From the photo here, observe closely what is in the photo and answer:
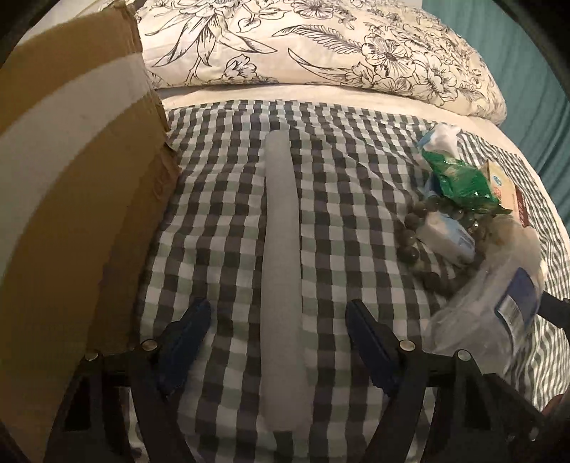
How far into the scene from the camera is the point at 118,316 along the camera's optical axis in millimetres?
86

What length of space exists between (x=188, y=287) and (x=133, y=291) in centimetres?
3.4

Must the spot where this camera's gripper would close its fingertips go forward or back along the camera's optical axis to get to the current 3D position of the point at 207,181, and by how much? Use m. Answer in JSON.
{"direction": "forward", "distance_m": 0.034}

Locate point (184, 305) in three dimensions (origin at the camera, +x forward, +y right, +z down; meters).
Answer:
(0.112, -0.051, 0.034)

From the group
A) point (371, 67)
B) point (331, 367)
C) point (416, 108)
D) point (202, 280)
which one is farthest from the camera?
point (416, 108)

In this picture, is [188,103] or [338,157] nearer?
[338,157]

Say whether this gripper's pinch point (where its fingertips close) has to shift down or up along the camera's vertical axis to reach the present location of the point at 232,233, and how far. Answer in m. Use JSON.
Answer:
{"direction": "up", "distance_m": 0.042}

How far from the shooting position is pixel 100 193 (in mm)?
71

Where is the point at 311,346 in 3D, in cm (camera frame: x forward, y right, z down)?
(10.3, 1.8, 5.2)

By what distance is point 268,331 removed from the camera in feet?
0.332

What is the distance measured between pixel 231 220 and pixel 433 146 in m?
0.194

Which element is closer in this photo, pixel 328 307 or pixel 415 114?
pixel 328 307

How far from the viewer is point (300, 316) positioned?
0.109 m

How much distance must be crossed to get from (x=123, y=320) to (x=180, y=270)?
4.7 cm

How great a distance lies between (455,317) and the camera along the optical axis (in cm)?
10.5

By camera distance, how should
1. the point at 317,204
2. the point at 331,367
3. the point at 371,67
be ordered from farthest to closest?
the point at 371,67, the point at 317,204, the point at 331,367

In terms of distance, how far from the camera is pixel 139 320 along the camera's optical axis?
0.343 feet

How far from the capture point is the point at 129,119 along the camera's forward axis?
0.264ft

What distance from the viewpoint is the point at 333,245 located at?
135mm

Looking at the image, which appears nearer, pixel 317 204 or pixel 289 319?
pixel 289 319

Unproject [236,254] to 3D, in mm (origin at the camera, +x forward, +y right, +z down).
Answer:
(130, -24, 6)

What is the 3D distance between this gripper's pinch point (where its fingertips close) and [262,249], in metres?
0.033

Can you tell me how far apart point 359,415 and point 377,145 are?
0.736ft

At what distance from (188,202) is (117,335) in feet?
0.349

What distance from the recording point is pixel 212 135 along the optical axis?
19.5 centimetres

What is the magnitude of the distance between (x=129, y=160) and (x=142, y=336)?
3.78 inches

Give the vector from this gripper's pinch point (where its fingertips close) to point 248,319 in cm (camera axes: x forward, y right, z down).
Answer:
(-2.1, -1.4, 0.4)
